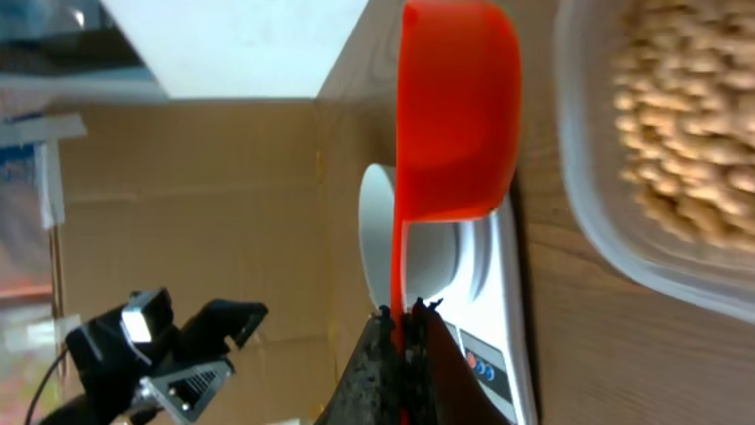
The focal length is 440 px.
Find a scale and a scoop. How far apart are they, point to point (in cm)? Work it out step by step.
Scale: pixel (478, 287), depth ≈ 31.7 cm
Scoop: pixel (459, 63), depth ≈ 10.0 cm
Difference in the image plane ≈ 11.1 cm
Depth difference = 31.7 − 10.0 = 21.7 cm
Distance = √(difference in the image plane² + depth difference²) = √(11.1² + 21.7²) = 24.4 cm
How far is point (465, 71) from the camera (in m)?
0.10
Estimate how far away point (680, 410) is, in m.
0.20
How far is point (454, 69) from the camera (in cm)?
10.0
